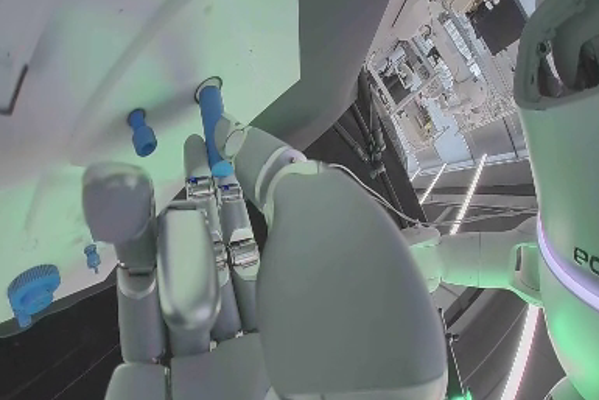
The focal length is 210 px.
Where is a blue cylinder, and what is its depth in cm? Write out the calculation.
Pixel: (145, 143)
Opposite edges: (136, 109), (147, 154)
Size in the image = sqrt((147 - 136)^2 + (154 - 109)^2) = 46 px
Real size: about 2.3 cm
Distance = focal length * real size / size in the image = 210 * 2.3 / 46 = 10.5 cm
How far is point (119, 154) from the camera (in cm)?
11.7
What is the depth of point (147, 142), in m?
0.100
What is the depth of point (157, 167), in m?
0.166
